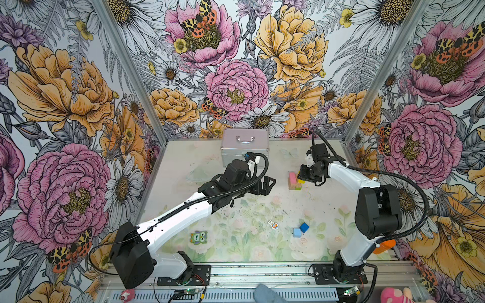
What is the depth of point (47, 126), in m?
0.541
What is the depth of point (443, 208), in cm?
66.7
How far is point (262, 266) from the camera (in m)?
0.790
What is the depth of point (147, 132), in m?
1.092
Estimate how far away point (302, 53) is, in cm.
87.8
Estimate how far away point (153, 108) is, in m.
1.091
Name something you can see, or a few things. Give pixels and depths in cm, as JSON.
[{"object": "dark blue wood cube", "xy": [304, 227], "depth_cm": 86.1}, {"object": "aluminium front rail", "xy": [228, 283], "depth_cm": 74.7}, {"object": "small orange white toy", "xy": [274, 225], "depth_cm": 86.9}]
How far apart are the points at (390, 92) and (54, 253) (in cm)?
141.0
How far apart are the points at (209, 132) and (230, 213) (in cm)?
56.3
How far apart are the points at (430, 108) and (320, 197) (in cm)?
56.1
